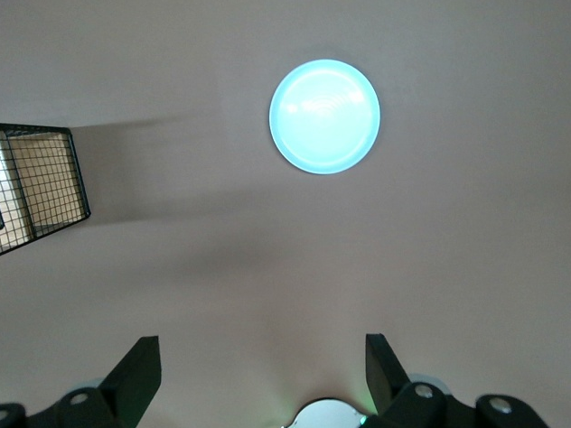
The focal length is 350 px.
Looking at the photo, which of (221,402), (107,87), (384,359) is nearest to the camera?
(384,359)

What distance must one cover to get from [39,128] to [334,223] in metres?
0.50

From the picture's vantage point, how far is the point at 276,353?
699 millimetres

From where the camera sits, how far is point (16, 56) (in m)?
0.57

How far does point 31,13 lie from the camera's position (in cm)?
55.6

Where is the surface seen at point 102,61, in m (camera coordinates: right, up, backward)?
(-0.302, 0.251, -0.572)

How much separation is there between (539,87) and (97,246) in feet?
2.73

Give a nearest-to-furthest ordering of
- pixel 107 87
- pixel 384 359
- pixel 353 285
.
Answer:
pixel 384 359 < pixel 107 87 < pixel 353 285

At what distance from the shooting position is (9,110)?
0.59 metres

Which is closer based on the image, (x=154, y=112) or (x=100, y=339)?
(x=154, y=112)

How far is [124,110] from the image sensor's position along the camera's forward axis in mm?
590

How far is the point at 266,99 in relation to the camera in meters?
0.59

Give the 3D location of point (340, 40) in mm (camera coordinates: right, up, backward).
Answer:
(90, 286, -572)

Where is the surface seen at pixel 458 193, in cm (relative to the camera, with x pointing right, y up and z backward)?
(31.4, 3.7, -63.1)

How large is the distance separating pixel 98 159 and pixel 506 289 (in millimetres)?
799

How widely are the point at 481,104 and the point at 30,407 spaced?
1.05 meters

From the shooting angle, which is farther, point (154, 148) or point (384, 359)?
point (154, 148)

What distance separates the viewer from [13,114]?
1.930 ft

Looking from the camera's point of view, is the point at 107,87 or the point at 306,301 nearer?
the point at 107,87

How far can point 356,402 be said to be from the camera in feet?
2.39

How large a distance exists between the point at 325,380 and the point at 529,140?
0.60 metres

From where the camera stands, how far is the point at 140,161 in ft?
2.00

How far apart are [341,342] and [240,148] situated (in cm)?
42.5
